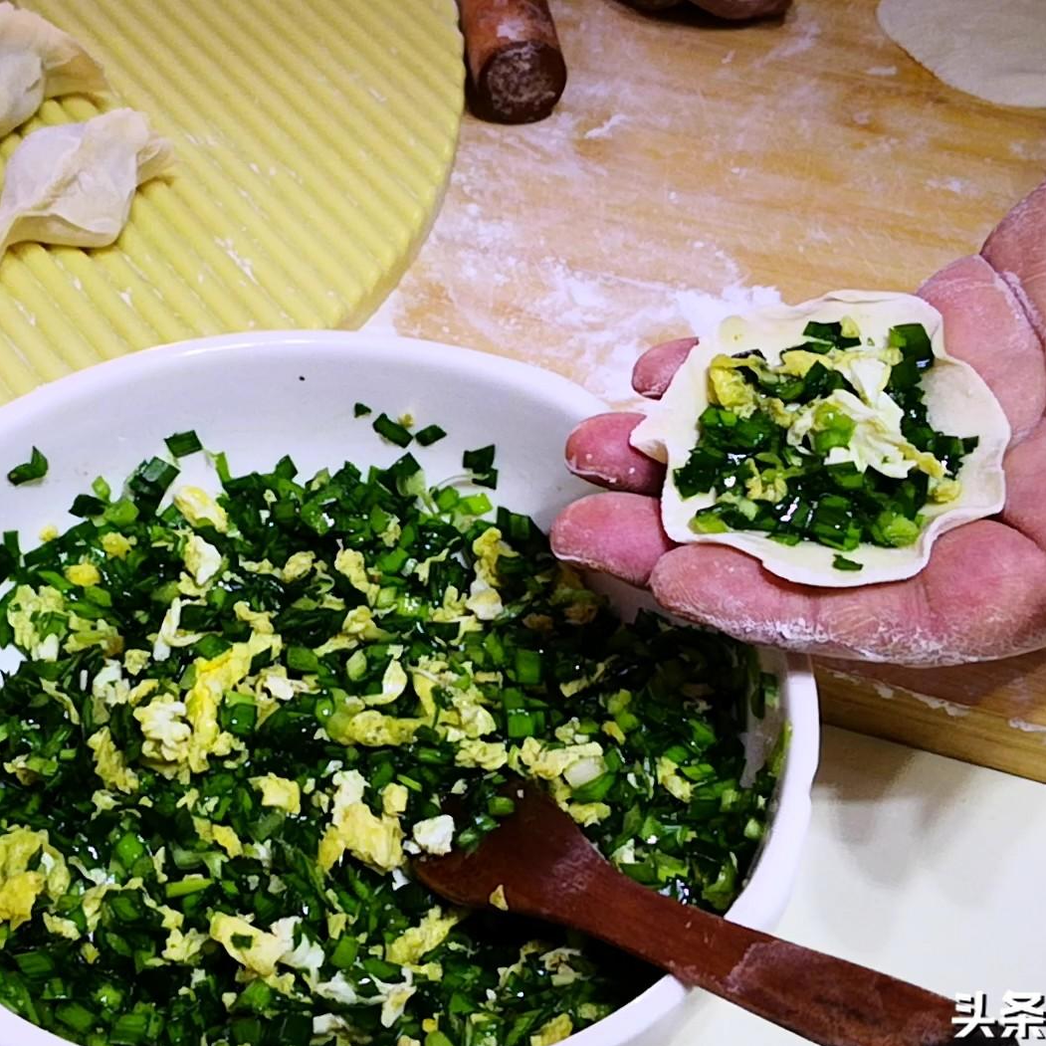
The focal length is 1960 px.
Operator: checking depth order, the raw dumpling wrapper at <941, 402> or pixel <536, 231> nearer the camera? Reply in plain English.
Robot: In the depth comparison of the raw dumpling wrapper at <941, 402> and pixel <536, 231>, the closer one is the raw dumpling wrapper at <941, 402>.
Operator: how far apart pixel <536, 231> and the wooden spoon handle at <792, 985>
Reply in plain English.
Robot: Going straight from pixel <536, 231> to the wooden spoon handle at <792, 985> covers 29.3 centimeters.
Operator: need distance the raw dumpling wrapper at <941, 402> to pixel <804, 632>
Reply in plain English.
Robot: A straight line from the raw dumpling wrapper at <941, 402> to pixel <804, 632> would be 8.0 centimeters long.
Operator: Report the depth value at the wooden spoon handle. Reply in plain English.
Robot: The wooden spoon handle sits 37.2 centimeters from the camera.
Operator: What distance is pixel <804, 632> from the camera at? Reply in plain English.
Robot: The distance between the lens and pixel <804, 632> is 42.0 centimeters.
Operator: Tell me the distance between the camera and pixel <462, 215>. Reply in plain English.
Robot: The range from the camera to pixel <462, 215> is 60.6 centimeters.
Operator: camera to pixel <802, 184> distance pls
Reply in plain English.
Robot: The photo places pixel <802, 184> at a depth of 61.9 centimeters.
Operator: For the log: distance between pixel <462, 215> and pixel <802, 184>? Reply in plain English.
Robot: From pixel <462, 215> to pixel <802, 184> it is 11.0 centimeters.
